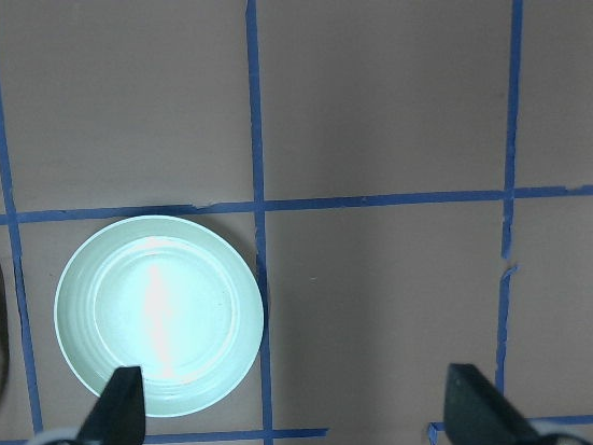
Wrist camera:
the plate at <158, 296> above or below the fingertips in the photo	above
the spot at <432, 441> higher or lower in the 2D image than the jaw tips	lower
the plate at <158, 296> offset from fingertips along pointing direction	32.3 cm
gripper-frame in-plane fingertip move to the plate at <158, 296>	11.5 cm to the left and 6.8 cm down
